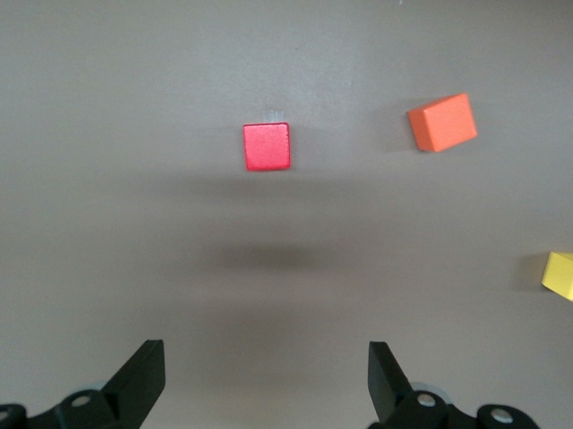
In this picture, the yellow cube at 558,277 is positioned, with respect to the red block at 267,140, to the right.
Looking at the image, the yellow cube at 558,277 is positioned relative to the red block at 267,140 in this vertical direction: down.
